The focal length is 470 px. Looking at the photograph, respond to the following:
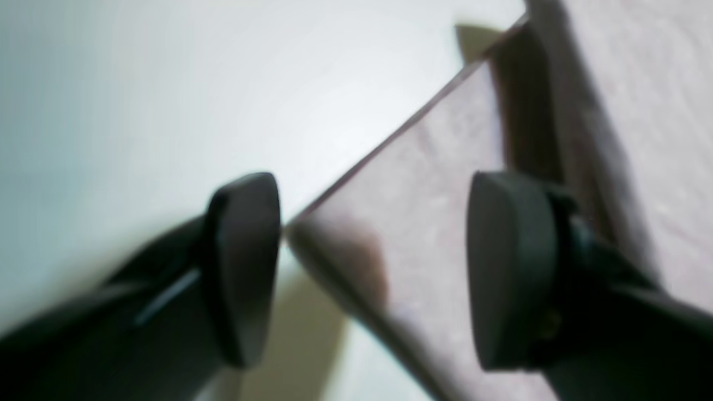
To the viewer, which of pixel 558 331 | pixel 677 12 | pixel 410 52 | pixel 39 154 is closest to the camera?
pixel 558 331

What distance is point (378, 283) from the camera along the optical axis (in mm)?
151

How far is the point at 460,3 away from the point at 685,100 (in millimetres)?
144

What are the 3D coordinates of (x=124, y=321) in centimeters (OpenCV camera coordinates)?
(-3.2, 1.7, 6.4)

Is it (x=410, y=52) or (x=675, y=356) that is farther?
(x=410, y=52)

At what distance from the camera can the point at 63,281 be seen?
0.391ft

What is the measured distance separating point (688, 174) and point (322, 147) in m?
0.196

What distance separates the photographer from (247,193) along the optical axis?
0.302ft

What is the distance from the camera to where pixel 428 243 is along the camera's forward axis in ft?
0.533

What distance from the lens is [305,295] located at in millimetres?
141

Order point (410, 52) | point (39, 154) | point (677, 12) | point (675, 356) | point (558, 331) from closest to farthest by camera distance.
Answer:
point (675, 356) < point (558, 331) < point (39, 154) < point (410, 52) < point (677, 12)

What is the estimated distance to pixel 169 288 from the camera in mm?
72

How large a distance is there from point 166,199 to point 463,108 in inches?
4.42

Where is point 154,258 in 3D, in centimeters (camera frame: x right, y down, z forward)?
(-3.3, 1.0, 7.7)

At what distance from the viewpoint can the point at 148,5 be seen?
0.475 feet

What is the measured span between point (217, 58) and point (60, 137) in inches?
1.94

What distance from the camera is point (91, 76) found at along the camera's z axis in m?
0.134

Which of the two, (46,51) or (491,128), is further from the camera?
(491,128)

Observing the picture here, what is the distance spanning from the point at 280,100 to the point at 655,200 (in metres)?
0.181

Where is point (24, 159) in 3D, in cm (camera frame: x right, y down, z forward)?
(-8.4, -1.0, 12.2)

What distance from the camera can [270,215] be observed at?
0.102 m

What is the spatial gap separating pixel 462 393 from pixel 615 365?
0.314ft

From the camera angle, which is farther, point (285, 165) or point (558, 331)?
point (285, 165)
